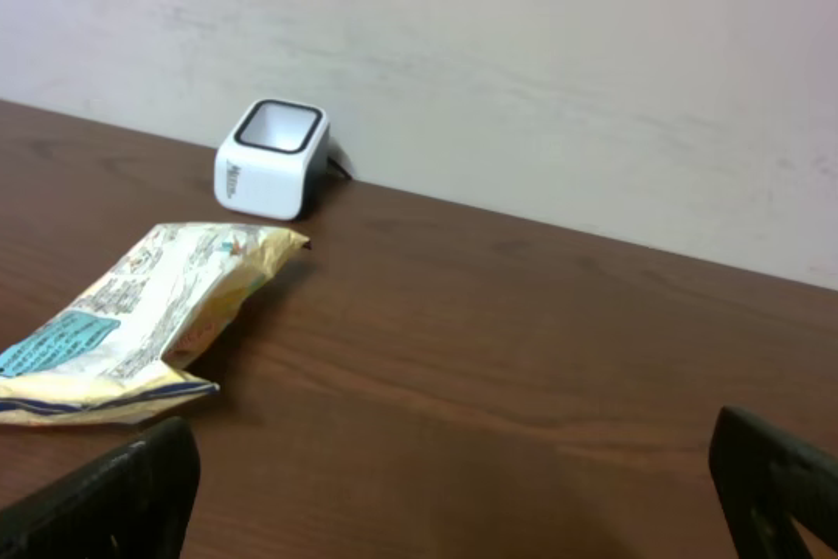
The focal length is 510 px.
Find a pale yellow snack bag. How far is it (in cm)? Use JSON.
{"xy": [93, 371], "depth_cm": 24.8}
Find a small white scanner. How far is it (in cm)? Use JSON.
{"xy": [272, 156], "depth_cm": 48.2}
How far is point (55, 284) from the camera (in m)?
0.36
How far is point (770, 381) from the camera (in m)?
0.42
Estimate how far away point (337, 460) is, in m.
0.28
